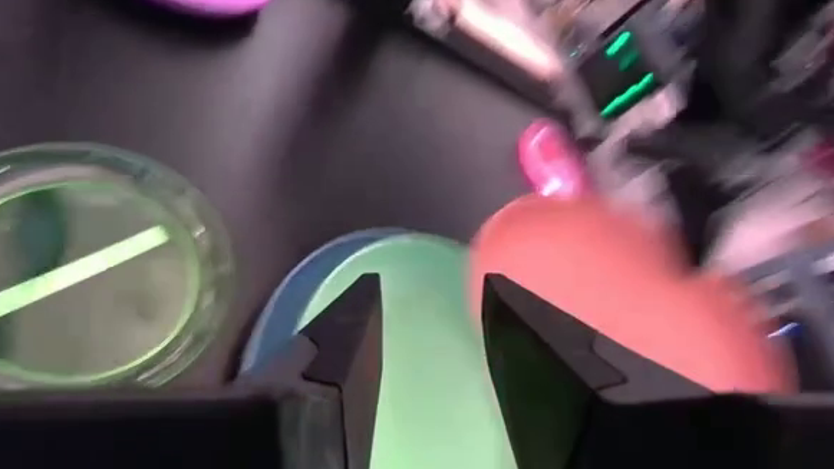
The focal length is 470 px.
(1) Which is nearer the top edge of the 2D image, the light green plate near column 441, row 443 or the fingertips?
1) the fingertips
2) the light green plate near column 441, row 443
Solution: 1
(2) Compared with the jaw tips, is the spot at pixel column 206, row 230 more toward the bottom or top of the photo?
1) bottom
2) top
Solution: 2
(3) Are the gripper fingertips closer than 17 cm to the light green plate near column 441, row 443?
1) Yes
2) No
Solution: 2
